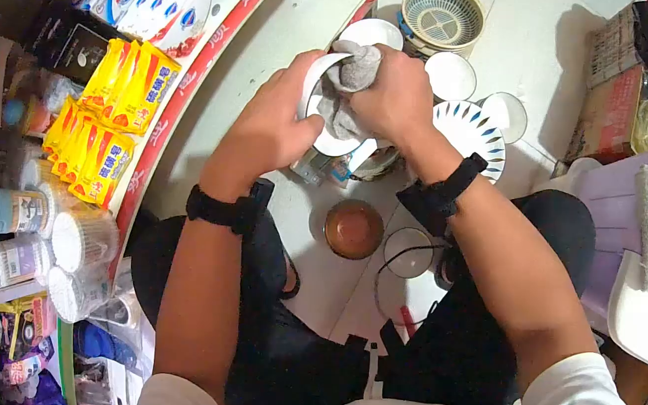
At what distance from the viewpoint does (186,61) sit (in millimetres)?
322

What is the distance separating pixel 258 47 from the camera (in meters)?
0.691

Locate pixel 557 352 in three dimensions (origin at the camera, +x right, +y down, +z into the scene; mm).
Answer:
(206, 133, 187)

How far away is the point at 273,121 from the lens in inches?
10.51

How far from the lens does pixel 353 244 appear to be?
2.342ft

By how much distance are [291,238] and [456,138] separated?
49.8 cm

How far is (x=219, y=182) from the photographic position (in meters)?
0.264

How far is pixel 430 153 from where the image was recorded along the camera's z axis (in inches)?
11.19

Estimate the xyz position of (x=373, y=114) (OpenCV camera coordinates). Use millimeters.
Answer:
(51, -94, 309)

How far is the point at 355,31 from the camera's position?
2.019 feet

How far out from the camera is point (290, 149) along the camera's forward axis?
278mm

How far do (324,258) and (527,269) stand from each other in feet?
2.028

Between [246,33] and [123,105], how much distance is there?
539 mm

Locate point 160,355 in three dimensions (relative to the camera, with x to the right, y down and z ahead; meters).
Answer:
(-0.179, 0.156, 0.259)

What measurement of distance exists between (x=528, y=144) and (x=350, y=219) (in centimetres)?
55.7

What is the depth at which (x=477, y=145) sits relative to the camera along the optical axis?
1.797 ft

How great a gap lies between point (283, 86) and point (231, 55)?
0.521m
